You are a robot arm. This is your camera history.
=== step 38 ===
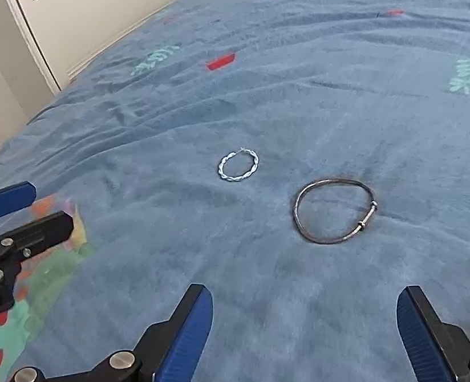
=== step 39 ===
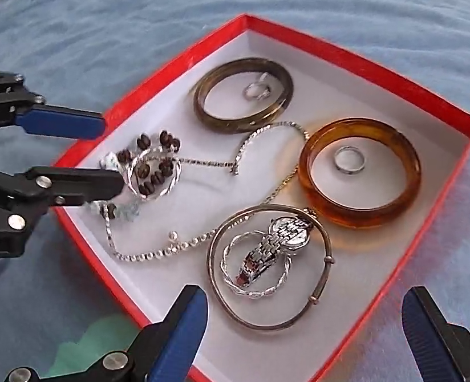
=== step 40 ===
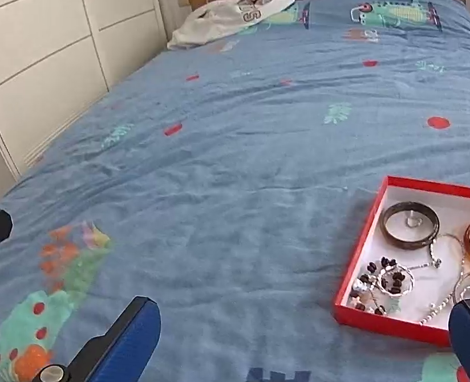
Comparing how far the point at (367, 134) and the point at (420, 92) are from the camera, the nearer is the point at (367, 134).
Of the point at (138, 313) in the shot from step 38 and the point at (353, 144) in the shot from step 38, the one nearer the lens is the point at (138, 313) in the shot from step 38.
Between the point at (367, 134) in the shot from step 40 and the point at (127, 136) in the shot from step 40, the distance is 0.55 meters.
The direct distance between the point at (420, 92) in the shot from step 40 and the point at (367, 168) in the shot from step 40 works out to 0.35 meters.
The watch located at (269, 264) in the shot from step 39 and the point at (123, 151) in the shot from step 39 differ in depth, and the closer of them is the watch located at (269, 264) in the shot from step 39.
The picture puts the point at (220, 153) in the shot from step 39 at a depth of 0.24 meters.
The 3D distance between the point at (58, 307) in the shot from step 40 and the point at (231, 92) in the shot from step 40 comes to 0.64 meters.
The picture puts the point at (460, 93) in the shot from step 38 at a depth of 0.33 meters.
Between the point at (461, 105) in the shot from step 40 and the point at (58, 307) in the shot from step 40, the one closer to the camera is the point at (58, 307) in the shot from step 40.
